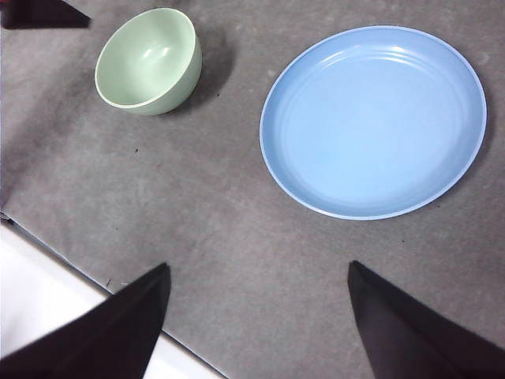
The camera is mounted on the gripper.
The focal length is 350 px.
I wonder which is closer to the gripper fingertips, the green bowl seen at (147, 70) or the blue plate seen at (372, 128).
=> Looks like the blue plate.
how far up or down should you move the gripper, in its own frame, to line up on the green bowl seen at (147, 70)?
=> Move 0.046 m up.
